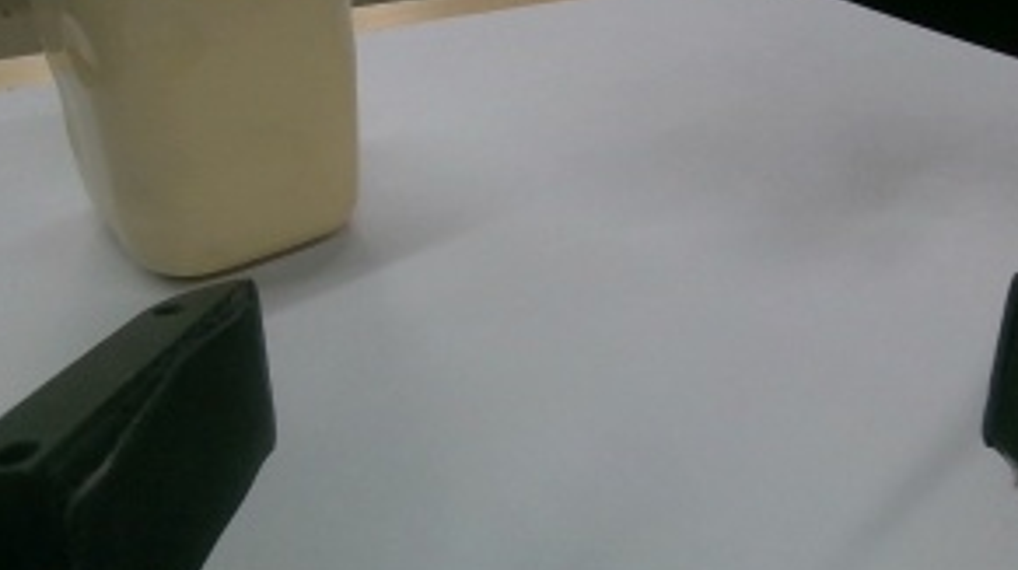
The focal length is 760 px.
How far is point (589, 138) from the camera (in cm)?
38.7
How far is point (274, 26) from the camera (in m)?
0.229
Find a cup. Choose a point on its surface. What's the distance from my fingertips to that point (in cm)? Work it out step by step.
Where the fingertips would meet: pixel (618, 305), depth ~ 11.4 cm
Cup: pixel (194, 29), depth ~ 21.3 cm
Forward = object depth - fingertip depth = 21.3 - 11.4 = 9.9 cm
Right of the fingertips ~ -11.1 cm
Down from the fingertips ~ -7.1 cm
Total distance = sqrt(forward**2 + right**2 + down**2) = sqrt(9.9**2 + (-11.1)**2 + (-7.1)**2) = 16.5 cm
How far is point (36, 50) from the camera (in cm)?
128.0
